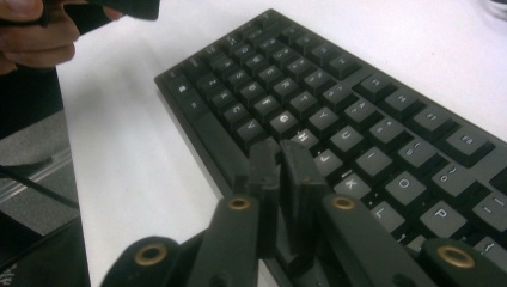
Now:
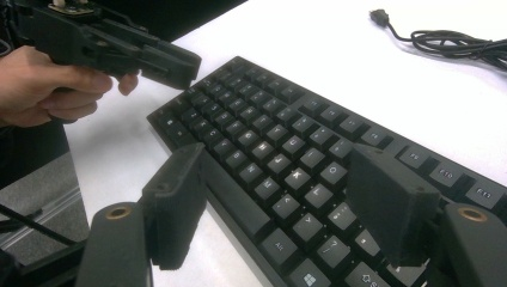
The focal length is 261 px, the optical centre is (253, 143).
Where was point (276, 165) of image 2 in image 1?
[322, 165]
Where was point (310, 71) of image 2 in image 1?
[363, 36]
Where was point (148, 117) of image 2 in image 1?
[156, 79]
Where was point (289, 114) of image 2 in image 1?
[341, 94]
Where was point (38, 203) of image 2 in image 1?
[48, 151]
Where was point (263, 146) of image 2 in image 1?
[304, 136]
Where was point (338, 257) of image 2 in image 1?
out of view
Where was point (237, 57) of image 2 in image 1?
[270, 11]
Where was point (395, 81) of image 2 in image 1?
[483, 60]
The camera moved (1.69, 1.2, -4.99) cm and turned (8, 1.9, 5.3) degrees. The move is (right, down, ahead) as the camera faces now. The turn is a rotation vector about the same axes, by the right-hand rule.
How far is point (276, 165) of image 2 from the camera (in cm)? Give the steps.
Same point in image 1: (322, 165)
Lens distortion: small
Corrected for the turn = (322, 165) rotated by (-8, -1.9, -5.3) degrees = (318, 196)
Shift in x = 318 - 276 = 42 px
Pixels from centre = 318 - 253 = 65 px
Depth = (focal length * move right - pixels from centre * move ahead) / shift = (261 * 1.69 - 65 * (-4.99)) / 42 = (441.09 - (-324.35)) / 42 = 765.44 / 42 = 18.2 cm
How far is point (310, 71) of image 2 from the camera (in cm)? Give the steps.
Same point in image 1: (363, 36)
Lens distortion: small
Corrected for the turn = (363, 36) rotated by (-8, -1.9, -5.3) degrees = (340, 69)
Shift in x = 340 - 310 = 30 px
Pixels from centre = 340 - 253 = 87 px
Depth = (focal length * move right - pixels from centre * move ahead) / shift = (261 * 1.69 - 87 * (-4.99)) / 30 = (441.09 - (-434.13)) / 30 = 875.22 / 30 = 29.2 cm
